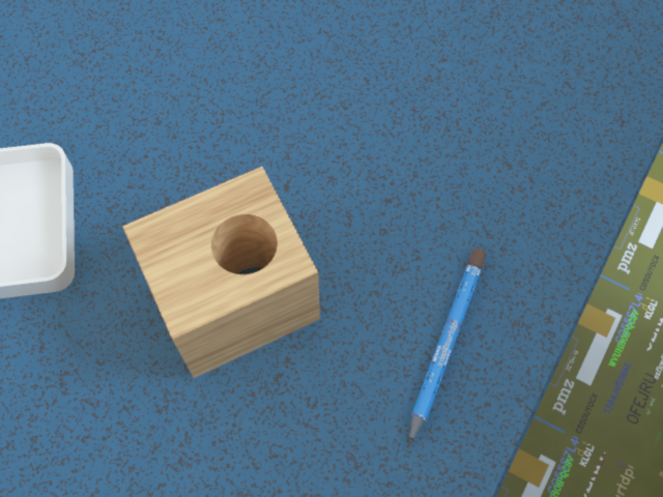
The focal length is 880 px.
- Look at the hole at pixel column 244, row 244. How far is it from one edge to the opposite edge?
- 31 mm
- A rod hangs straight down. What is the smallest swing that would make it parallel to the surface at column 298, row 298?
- 0°
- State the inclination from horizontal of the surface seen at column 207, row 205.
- 0°
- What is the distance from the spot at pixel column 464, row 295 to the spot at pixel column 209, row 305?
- 139 mm
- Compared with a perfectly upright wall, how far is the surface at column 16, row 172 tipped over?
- 90°
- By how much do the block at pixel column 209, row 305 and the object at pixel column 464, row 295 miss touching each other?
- 62 mm
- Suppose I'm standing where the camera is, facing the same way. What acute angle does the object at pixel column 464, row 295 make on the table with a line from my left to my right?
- 68°
